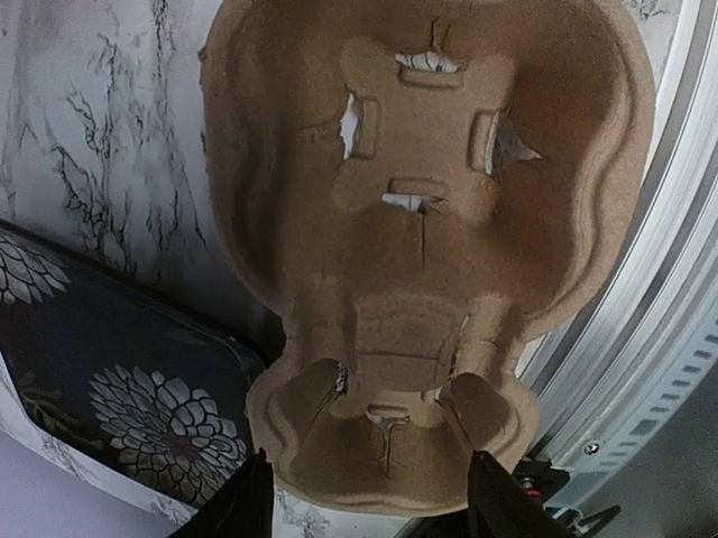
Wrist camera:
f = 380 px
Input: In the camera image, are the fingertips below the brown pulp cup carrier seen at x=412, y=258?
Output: yes
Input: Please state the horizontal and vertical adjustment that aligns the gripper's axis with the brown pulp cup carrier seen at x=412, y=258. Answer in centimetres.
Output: right: 1.2 centimetres and up: 4.7 centimetres
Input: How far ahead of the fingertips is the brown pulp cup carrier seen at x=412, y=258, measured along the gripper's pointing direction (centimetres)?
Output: about 3.8 centimetres
